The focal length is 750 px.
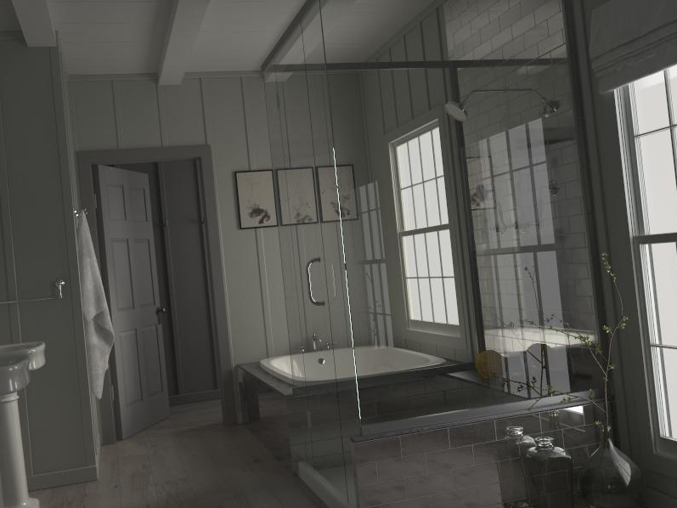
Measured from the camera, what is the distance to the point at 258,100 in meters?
6.01

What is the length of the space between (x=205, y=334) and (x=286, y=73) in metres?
3.85

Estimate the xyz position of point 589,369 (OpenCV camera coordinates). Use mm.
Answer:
(1141, 528, 3470)

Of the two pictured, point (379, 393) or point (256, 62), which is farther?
point (256, 62)

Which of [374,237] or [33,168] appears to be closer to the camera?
[374,237]

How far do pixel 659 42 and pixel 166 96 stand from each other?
389 centimetres

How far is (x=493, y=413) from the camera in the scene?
3302 mm

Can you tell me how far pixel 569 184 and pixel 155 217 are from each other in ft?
14.8

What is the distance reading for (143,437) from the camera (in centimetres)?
570

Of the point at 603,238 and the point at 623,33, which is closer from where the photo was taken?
the point at 623,33

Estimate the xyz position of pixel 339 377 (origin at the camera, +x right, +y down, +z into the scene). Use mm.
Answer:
(2, 555, 3385)

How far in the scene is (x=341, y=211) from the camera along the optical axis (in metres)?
3.15

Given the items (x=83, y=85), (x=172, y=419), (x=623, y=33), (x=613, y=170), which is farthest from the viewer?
(x=172, y=419)

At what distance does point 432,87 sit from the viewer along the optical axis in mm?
3295

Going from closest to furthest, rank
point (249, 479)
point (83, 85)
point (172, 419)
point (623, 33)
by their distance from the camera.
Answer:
point (623, 33), point (249, 479), point (83, 85), point (172, 419)

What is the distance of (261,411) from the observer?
505cm

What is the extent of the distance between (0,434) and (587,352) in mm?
2963

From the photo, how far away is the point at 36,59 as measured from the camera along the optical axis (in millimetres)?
4561

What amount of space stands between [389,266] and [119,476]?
2.50 meters

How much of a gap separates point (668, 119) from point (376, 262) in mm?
1300

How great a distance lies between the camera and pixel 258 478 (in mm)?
4289

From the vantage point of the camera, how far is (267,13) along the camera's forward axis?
4680 mm

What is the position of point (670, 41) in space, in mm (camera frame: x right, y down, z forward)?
(1249, -801, 2852)
